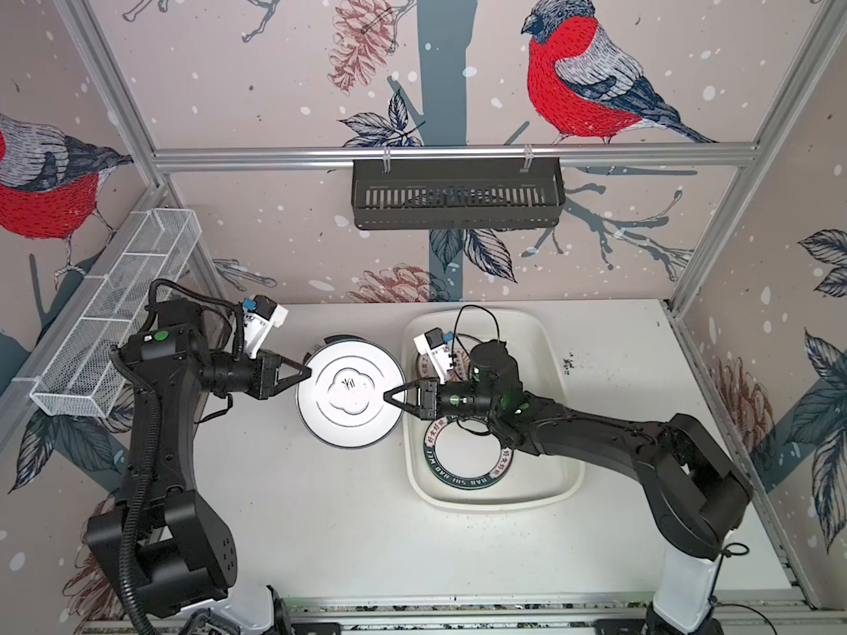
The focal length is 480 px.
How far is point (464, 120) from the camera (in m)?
0.926
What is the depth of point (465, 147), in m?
0.952
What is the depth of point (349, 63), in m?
0.850
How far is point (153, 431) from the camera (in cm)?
48.0
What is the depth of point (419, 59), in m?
0.848
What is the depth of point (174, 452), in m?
0.472
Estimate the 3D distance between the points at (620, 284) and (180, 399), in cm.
106.1
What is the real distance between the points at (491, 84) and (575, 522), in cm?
82.2
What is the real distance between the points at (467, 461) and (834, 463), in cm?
61.2
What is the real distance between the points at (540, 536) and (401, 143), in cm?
80.4
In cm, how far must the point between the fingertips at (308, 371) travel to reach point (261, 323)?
11.4
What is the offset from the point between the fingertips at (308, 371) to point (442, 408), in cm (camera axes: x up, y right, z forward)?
-5.9, 21.6, -1.3
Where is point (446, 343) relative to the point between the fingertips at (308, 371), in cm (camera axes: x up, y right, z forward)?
4.6, 22.4, 0.7
